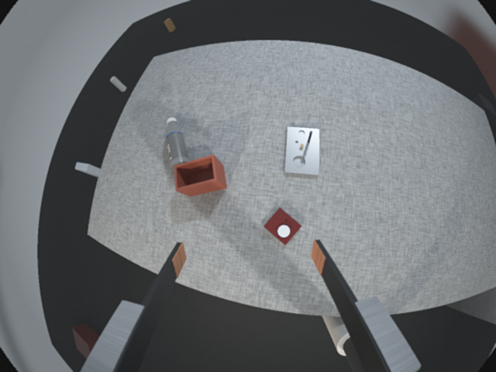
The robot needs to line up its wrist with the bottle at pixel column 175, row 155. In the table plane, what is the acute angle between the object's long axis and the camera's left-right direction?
~69°
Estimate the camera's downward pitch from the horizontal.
~73°
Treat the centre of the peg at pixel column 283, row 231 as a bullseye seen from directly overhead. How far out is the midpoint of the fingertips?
~32 mm
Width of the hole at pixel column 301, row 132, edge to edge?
~17 mm
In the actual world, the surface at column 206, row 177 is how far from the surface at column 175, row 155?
~101 mm
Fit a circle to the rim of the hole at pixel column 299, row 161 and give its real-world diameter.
~32 mm
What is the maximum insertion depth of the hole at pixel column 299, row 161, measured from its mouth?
~7 mm
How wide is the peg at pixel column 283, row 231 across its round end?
~27 mm
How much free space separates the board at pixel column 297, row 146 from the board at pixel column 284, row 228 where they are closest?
~85 mm
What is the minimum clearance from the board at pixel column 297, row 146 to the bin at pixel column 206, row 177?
~147 mm
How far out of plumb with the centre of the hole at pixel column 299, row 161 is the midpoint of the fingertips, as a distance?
~190 mm
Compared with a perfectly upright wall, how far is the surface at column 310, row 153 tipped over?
~90°
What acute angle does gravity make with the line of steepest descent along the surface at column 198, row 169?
~1°
